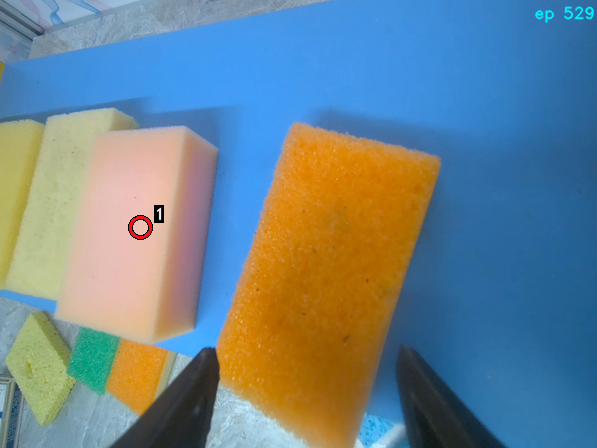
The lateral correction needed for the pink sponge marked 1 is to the left.
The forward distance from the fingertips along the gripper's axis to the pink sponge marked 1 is 0.06m.
